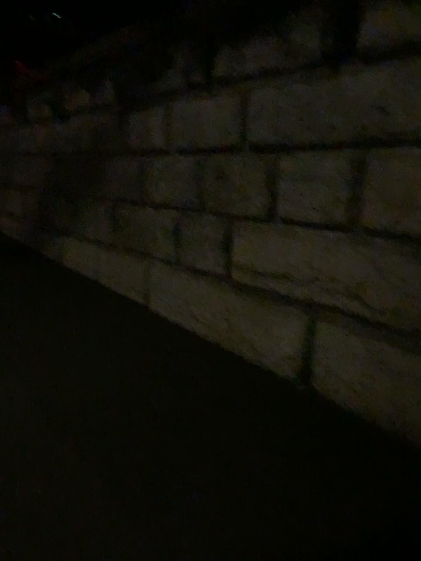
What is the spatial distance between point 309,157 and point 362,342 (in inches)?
42.5

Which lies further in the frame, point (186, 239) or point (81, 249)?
point (81, 249)

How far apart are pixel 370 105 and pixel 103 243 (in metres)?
2.95

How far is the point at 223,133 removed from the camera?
323 centimetres

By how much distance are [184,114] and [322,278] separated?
68.0 inches

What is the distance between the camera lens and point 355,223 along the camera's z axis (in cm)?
255

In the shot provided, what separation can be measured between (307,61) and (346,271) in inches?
48.1

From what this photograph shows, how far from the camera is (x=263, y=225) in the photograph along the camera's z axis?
9.95 feet

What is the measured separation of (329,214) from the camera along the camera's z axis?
2.63 meters

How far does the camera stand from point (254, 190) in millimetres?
3053

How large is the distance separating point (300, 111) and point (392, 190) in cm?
72

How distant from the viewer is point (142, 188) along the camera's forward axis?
13.4 feet

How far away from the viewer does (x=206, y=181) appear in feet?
11.4

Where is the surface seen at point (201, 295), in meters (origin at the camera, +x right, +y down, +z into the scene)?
(-0.06, 0.16, 3.57)

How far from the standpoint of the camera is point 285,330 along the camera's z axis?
9.76 feet

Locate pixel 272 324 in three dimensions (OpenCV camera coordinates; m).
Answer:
(0.41, 0.33, 3.05)

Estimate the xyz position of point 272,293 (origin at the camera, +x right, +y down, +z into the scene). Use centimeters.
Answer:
(40, 13, 302)

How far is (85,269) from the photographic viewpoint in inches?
194

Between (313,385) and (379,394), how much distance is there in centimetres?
43
